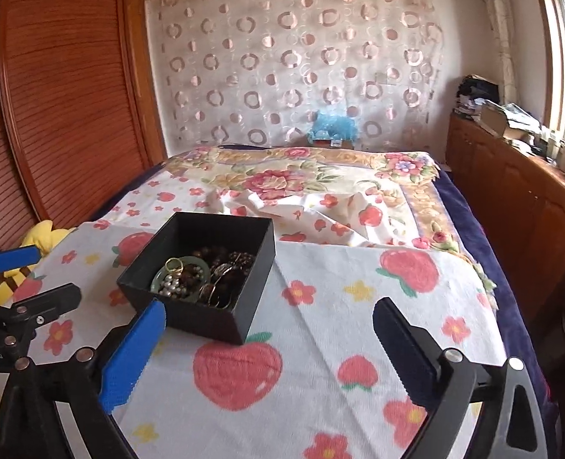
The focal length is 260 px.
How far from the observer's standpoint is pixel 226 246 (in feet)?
1.007

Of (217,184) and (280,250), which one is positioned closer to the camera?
(280,250)

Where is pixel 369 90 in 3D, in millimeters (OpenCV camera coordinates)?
(677, -1056, 1677)

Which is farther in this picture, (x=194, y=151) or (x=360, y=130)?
(x=360, y=130)

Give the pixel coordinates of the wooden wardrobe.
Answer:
(32, 93)

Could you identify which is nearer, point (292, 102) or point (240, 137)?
point (292, 102)

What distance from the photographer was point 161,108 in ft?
6.434

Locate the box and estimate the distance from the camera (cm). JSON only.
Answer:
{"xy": [204, 315], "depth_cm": 19.6}

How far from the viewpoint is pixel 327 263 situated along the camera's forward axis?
30.1cm

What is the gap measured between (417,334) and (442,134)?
2233 millimetres

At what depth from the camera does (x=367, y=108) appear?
1.764 meters

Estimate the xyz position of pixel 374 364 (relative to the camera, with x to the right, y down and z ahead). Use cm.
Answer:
(8.1, 11.7, 19.3)

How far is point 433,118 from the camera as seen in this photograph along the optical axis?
5.439ft

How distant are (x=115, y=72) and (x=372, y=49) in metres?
1.681

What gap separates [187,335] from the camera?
0.741 feet

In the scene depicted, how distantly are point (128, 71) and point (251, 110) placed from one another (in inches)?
43.68

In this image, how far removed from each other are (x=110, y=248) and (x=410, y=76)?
6.778ft

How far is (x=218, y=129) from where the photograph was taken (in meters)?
2.051

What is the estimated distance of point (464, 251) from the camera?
2.226ft
